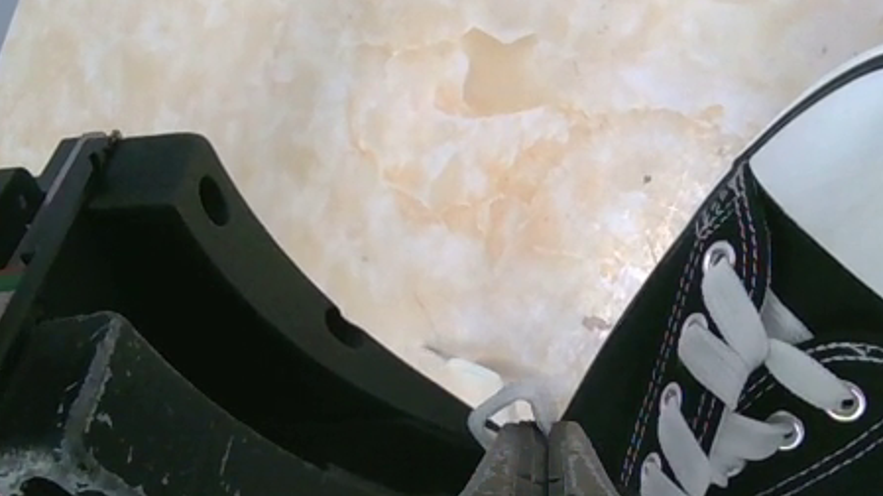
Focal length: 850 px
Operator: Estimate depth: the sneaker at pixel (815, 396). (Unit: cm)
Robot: 18.3 centimetres
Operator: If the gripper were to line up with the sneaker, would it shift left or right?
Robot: Right
